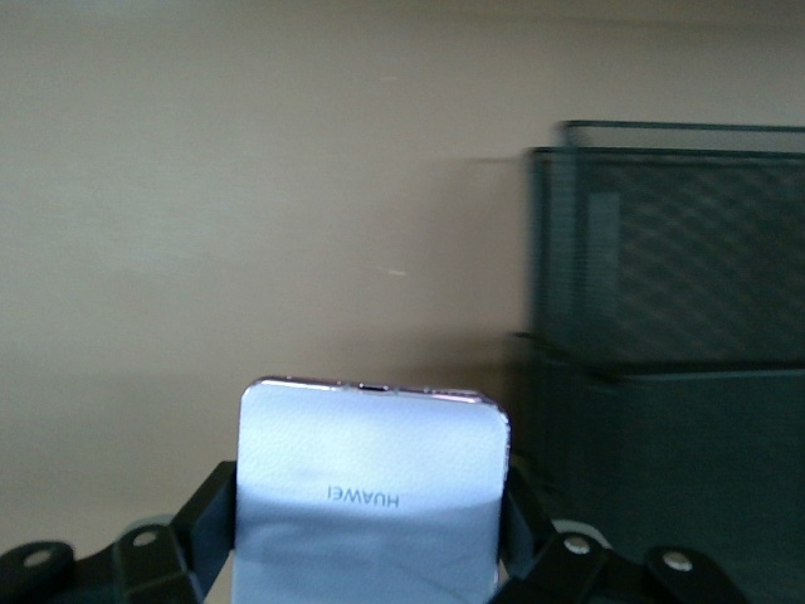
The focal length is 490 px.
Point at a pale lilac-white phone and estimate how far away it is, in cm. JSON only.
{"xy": [370, 485], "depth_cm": 13.4}
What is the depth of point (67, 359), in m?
0.338
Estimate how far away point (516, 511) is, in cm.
12.4
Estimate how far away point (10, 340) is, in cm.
33.4
